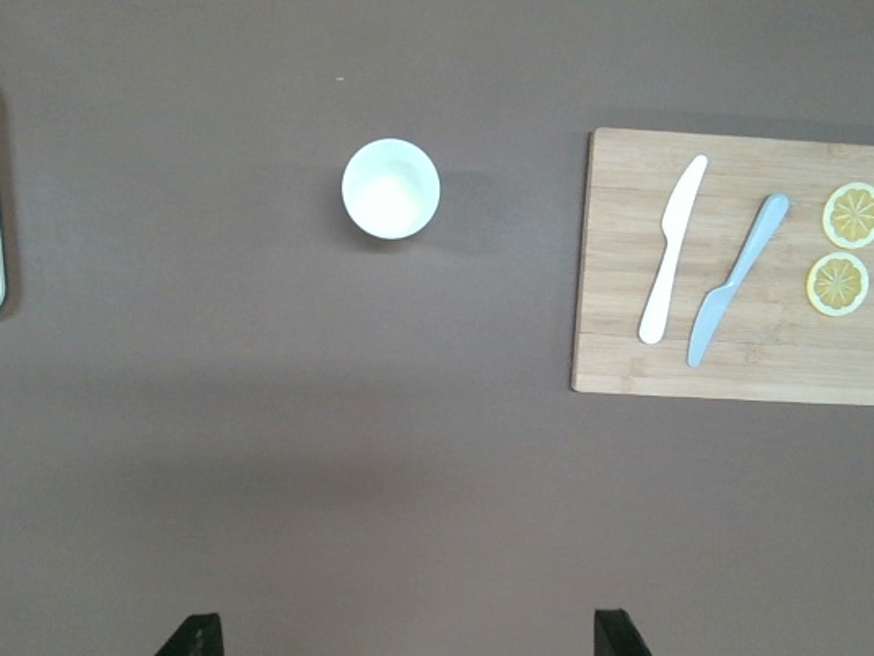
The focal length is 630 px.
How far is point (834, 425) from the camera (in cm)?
61.4
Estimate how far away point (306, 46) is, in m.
0.554
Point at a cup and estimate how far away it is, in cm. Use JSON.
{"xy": [389, 183], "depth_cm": 52.3}
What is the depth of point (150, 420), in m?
0.592
